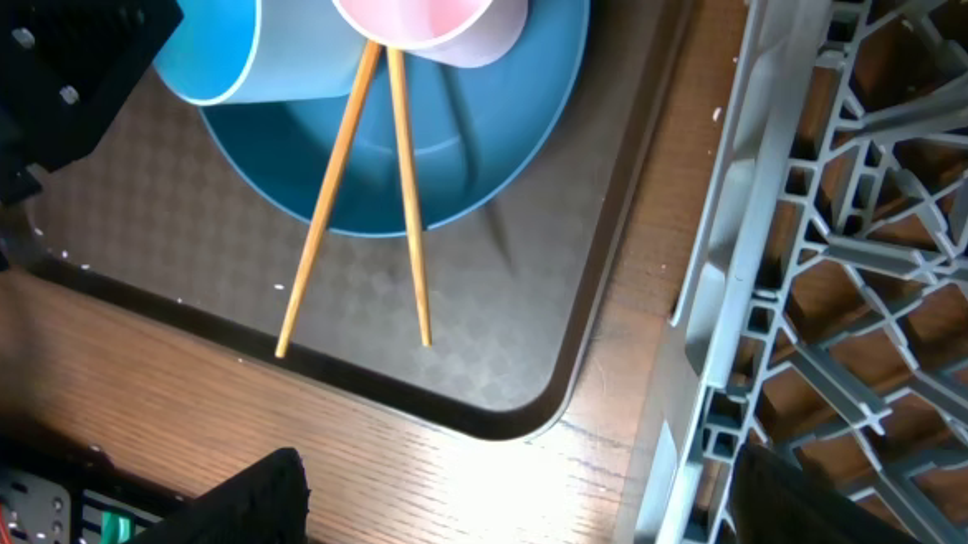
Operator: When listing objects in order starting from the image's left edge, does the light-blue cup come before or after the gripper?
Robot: before
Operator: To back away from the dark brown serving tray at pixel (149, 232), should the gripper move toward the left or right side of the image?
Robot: right
